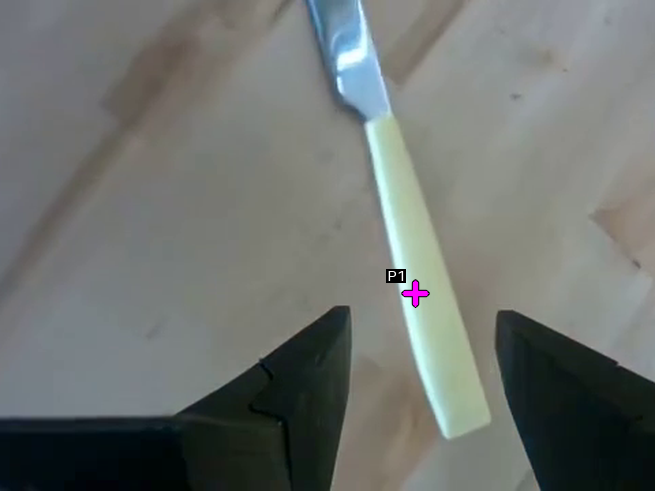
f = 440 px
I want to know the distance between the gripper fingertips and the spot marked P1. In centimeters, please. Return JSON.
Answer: {"estimate_cm": 3.9}
